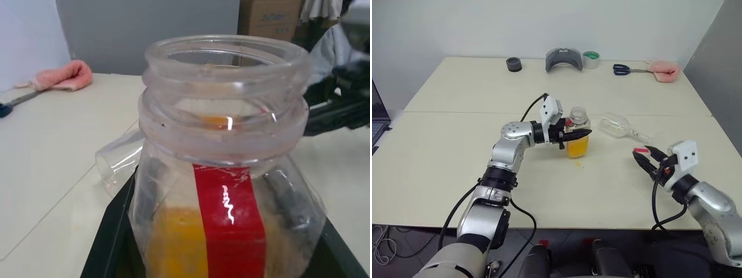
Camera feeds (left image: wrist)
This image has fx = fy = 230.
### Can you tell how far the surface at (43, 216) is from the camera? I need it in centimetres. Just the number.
23.4

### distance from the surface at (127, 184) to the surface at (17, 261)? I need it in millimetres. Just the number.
194

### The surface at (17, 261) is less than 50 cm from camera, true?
Yes.

